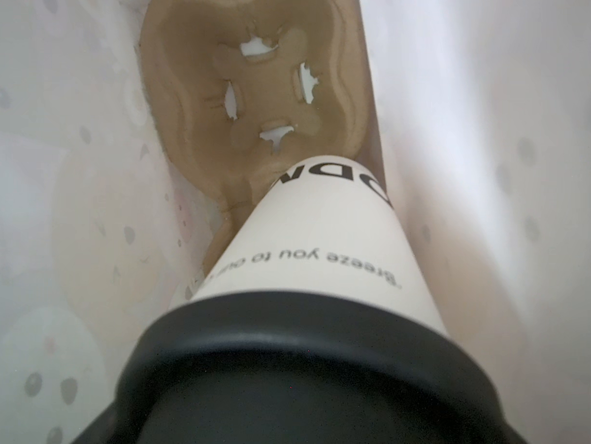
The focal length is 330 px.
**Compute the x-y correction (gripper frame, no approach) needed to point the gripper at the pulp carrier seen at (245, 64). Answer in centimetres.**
left: 3.2 cm, up: 7.1 cm

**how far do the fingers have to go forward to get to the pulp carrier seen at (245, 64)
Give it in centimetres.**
13.3 cm

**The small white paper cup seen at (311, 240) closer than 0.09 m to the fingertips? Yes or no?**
yes

